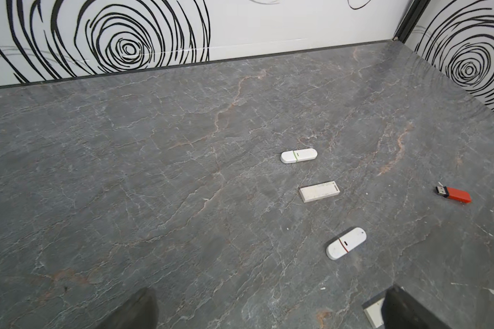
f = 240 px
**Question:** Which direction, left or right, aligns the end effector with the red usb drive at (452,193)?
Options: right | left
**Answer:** right

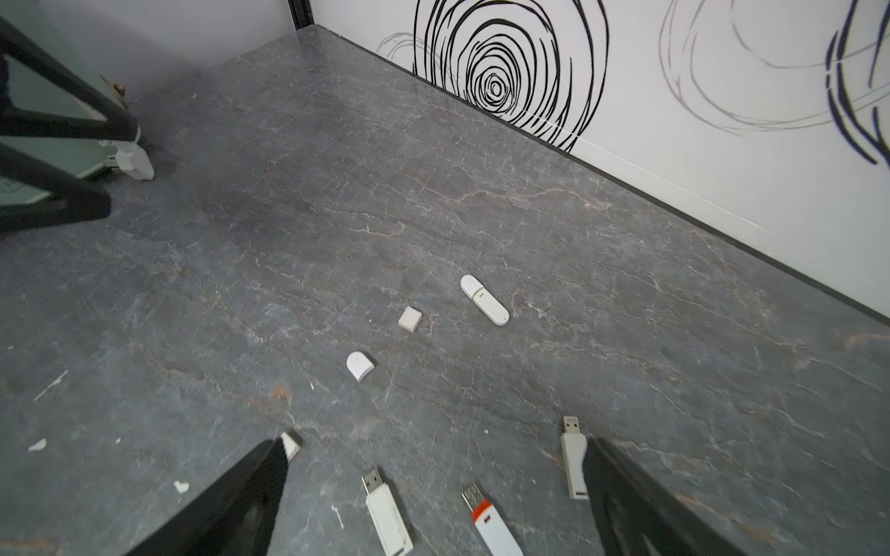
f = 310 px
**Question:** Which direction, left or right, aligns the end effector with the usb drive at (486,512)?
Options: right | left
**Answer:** right

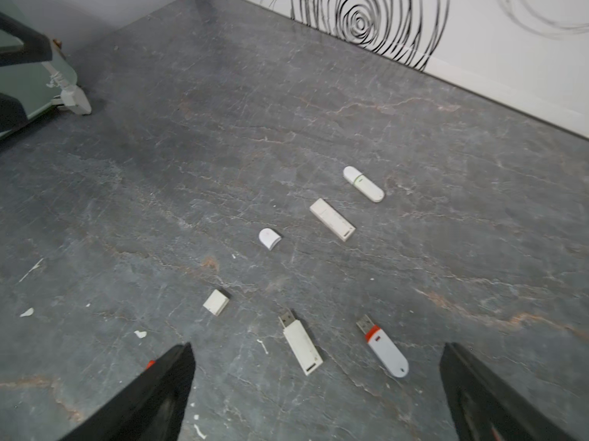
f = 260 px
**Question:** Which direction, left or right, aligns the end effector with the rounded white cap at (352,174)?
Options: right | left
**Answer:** right

